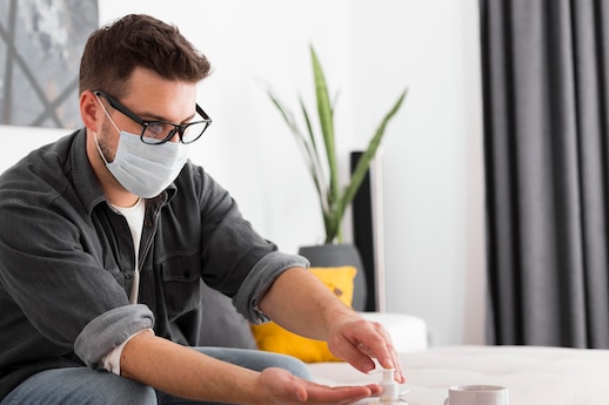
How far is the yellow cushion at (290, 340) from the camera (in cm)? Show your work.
Edge pixels: (259, 347), (355, 268)
Actual span ≈ 35.0 cm
Span in the image = √((355 - 259)² + (347 - 268)²) = 124 px
Focal length ≈ 990 px
Distance = focal length × actual span / span in the image = 990 × 35.0 / 124 = 279.4 cm
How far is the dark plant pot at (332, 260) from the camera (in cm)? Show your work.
Edge pixels: (300, 246), (365, 309)
Actual span ≈ 33.9 cm
Span in the image = √((365 - 300)² + (309 - 246)²) = 91 px
Distance = focal length × actual span / span in the image = 990 × 33.9 / 91 = 368.8 cm
